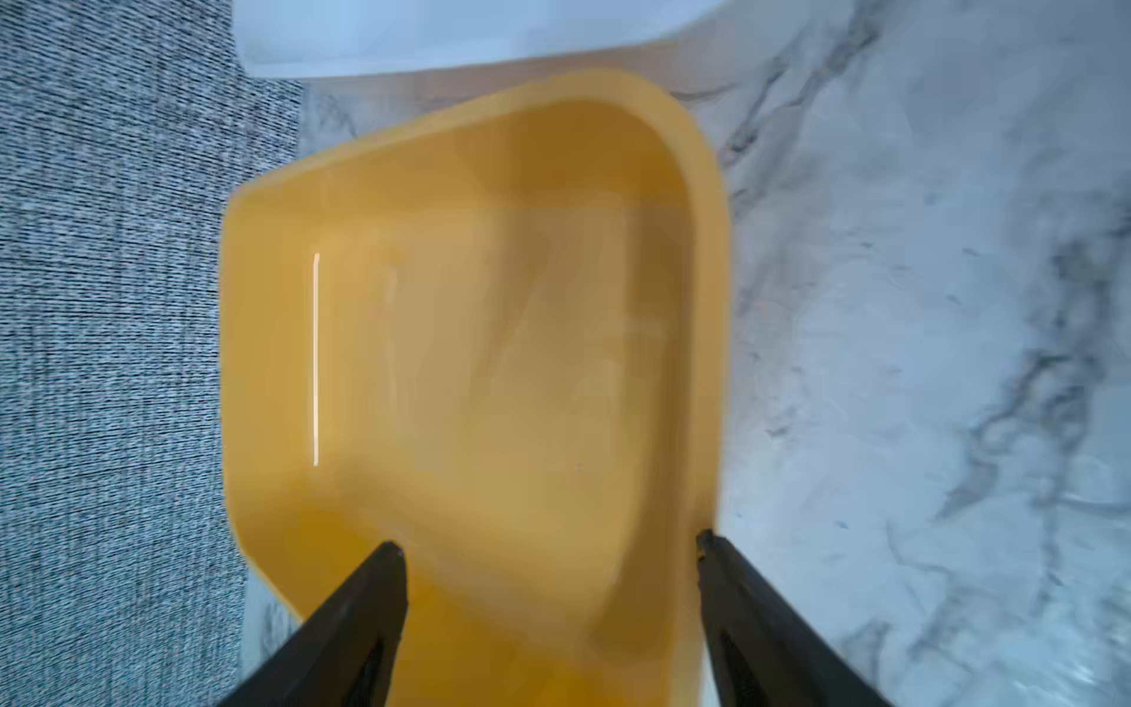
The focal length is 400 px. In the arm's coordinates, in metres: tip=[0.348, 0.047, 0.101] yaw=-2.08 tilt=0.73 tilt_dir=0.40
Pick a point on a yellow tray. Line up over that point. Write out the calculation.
Yellow tray: at (489, 367)
Spot straight below the gripper: (682, 459)
Gap right in the image ≈ -0.099 m
Gap up in the image ≈ 0.034 m
Image right, in the arm's axes = (cos(yaw), sin(yaw)) = (cos(-2.08), sin(-2.08)) = (-0.487, -0.873)
Image up, in the arm's axes = (-sin(yaw), cos(yaw)) = (0.873, -0.487)
Move = gap right × image right + gap up × image up = -0.099 × (-0.487, -0.873) + 0.034 × (0.873, -0.487) = (0.078, 0.070) m
Target = tip + move = (0.348, 0.047) + (0.078, 0.070) = (0.426, 0.117) m
Length of the move = √(0.078² + 0.070²) = 0.105 m
Already lined up (within 0.02 m)? 0.105 ≥ 0.02, so no
